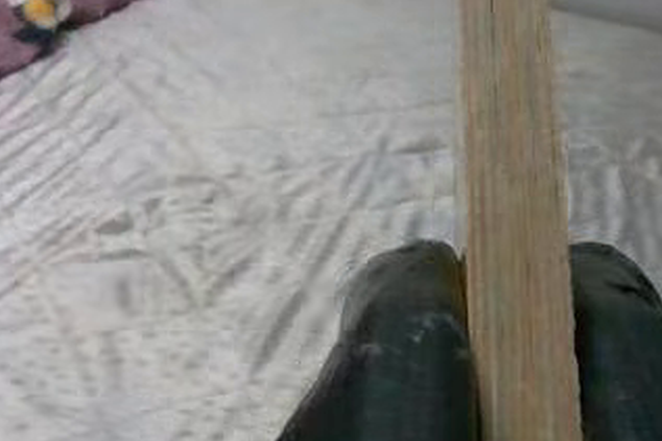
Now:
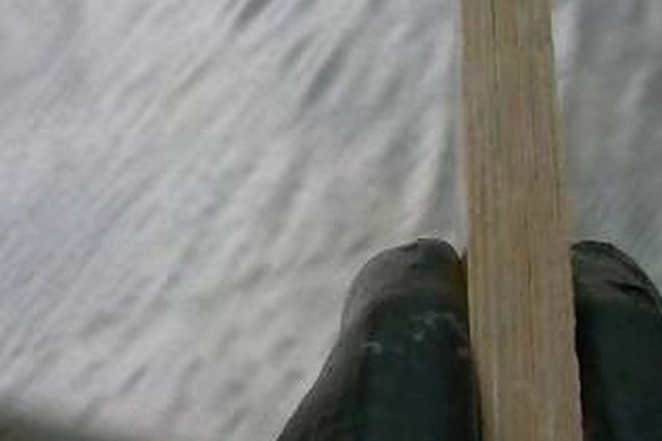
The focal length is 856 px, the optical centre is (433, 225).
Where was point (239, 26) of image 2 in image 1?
[255, 371]
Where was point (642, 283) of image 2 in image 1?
on the gripper
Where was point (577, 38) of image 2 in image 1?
hidden
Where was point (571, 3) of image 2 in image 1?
hidden
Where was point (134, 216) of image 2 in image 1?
out of view
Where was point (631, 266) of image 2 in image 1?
on the gripper
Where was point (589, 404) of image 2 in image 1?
on the gripper
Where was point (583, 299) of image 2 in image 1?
on the gripper
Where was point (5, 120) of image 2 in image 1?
out of view
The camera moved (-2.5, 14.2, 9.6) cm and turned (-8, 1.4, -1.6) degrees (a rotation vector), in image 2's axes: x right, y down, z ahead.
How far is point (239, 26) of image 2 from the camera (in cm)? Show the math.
Match in image 1: (255, 371)
Lens distortion: small
With the camera's turn undone = (255, 371) rotated by (8, -1.4, 1.6) degrees = (233, 245)
Shift in y = 245 - 26 = 219 px
Pixels from centre = 245 - 225 = 20 px
Depth = (focal length * move down - pixels from centre * move ahead) / shift = (856 * 14.2 - 20 * 9.6) / 219 = (12155.2 - 192) / 219 = 11963.2 / 219 = 54.6 cm
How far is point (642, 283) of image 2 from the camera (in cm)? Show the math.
Match in image 1: it moves with the camera, so can't triangulate
Depth ~ 8.3 cm
